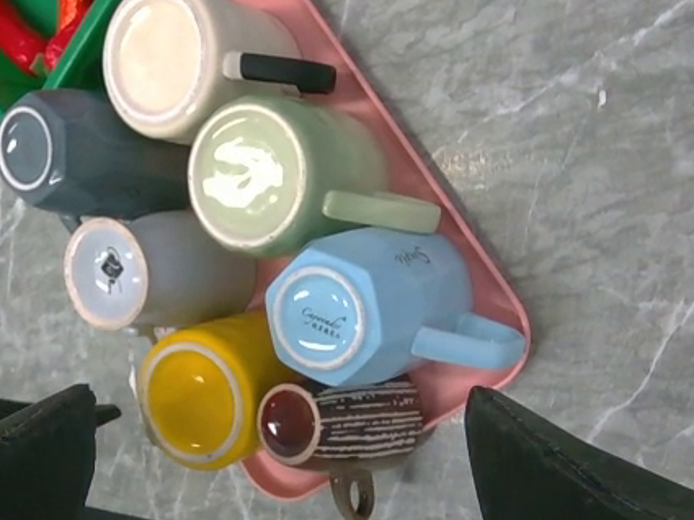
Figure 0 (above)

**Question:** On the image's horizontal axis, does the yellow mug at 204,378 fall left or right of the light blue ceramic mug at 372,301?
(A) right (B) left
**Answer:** B

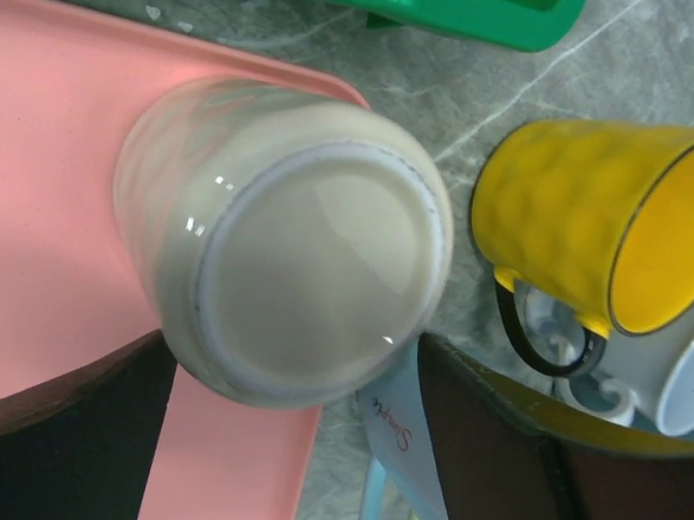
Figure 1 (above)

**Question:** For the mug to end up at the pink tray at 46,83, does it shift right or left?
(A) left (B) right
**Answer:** A

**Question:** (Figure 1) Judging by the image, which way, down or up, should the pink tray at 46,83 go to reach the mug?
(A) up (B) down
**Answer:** B

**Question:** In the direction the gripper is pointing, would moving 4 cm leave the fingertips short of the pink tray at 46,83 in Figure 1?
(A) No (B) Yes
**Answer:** B

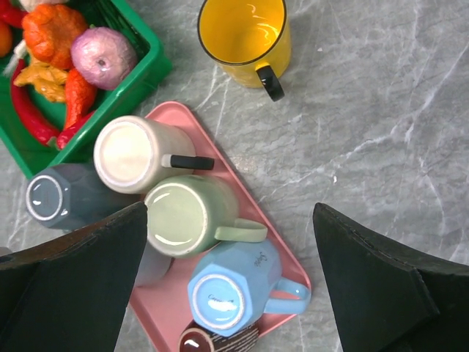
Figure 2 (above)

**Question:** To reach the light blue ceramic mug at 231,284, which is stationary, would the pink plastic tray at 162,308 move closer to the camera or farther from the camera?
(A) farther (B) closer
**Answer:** B

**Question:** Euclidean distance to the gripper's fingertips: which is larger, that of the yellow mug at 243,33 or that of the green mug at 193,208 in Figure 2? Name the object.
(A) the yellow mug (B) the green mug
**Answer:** A

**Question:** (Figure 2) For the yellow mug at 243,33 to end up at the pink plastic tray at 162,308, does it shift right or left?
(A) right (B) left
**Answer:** B

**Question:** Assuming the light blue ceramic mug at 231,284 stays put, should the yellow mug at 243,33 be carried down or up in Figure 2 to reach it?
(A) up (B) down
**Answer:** B

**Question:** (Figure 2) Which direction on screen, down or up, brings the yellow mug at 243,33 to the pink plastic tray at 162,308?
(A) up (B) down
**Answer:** B

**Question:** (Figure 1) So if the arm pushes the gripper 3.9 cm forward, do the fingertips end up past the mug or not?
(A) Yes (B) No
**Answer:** B

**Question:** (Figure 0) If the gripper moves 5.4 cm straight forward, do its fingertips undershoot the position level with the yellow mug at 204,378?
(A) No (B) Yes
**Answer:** B

